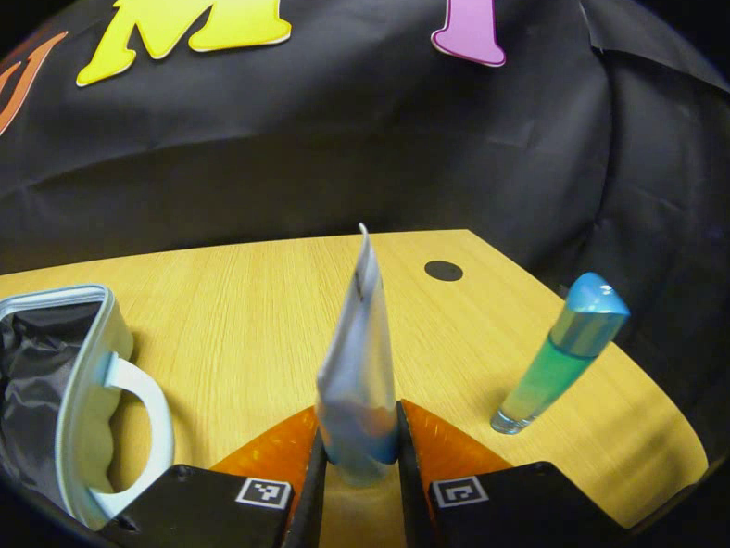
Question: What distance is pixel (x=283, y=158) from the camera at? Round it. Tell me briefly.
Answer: The camera's distance to pixel (x=283, y=158) comes out to 37 cm.

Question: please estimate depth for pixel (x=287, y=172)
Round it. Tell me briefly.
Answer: By my estimate, pixel (x=287, y=172) is 38 cm from the camera.

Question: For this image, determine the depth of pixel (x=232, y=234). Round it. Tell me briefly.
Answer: Looking through the camera, pixel (x=232, y=234) is about 42 cm away.

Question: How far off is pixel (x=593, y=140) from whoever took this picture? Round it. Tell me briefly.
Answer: The z-distance from the camera to pixel (x=593, y=140) is 42 cm.

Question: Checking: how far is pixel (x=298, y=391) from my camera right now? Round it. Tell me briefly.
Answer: The depth of pixel (x=298, y=391) is 21 cm.

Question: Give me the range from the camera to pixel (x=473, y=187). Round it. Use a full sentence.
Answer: Seen from the camera, pixel (x=473, y=187) lies at a depth of 46 cm.

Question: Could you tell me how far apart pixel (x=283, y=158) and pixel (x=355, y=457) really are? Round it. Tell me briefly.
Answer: Straight-line distance, pixel (x=283, y=158) to pixel (x=355, y=457): 39 cm.

